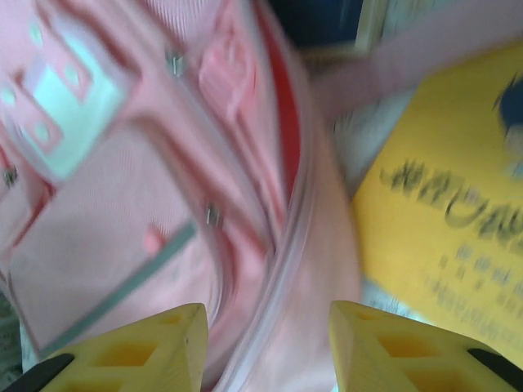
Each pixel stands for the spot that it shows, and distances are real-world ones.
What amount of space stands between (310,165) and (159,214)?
0.100 meters

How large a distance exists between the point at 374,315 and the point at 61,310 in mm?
277

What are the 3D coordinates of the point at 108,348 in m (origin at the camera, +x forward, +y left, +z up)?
(0.067, 0.033, -0.032)

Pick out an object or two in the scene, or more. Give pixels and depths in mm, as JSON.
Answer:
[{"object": "yellow book", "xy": [441, 236], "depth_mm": 150}]

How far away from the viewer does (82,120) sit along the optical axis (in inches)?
8.76

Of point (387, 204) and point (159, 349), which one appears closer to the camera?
point (159, 349)

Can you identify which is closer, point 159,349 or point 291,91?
point 159,349

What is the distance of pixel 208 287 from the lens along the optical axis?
0.608 ft

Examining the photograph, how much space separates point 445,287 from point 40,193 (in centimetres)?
29.4

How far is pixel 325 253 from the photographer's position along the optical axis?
0.167 metres

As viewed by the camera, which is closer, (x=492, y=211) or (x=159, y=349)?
(x=159, y=349)

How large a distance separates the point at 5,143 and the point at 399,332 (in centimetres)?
30.4

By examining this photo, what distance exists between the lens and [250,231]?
18.1 centimetres

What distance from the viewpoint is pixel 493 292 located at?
140 millimetres

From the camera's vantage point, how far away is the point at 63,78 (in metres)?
0.216

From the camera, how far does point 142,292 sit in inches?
8.48

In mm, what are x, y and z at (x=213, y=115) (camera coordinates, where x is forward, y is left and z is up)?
(189, 30, 48)

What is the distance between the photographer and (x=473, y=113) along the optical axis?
140 millimetres
